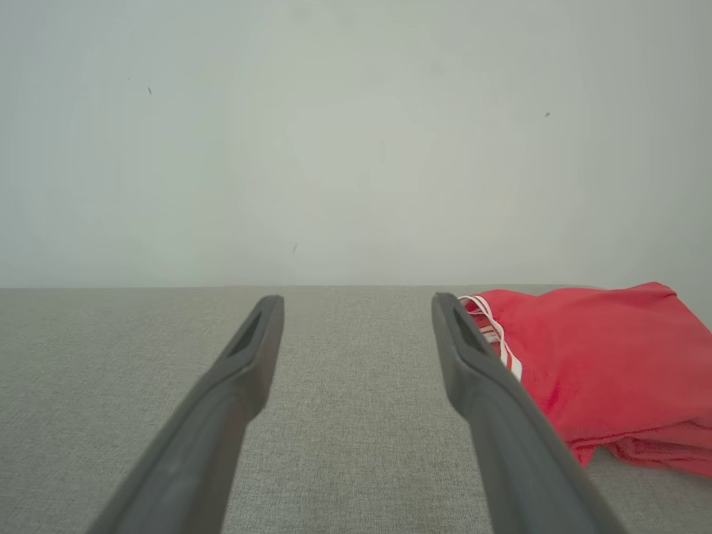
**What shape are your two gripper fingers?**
They are long and slanted, leaning in towards each other with narrower, rounded tips.

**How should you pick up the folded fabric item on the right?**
Pinch a raised fold of the fabric between your fingers and lift it slowly so it doesn't slip.

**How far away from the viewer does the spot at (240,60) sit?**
0.521 m

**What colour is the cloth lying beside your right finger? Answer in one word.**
Red

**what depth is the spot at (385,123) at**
0.539 m

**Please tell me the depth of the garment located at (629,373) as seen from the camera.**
0.217 m

